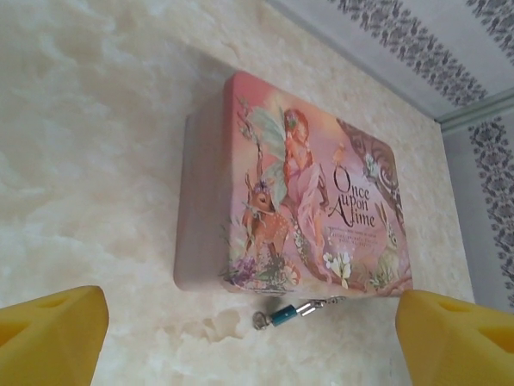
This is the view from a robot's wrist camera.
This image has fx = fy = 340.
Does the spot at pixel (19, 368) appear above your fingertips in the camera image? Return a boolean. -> false
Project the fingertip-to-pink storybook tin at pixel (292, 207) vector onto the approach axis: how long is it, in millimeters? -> 173 mm
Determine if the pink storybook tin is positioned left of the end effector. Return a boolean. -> false
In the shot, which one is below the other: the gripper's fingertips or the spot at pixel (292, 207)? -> the gripper's fingertips
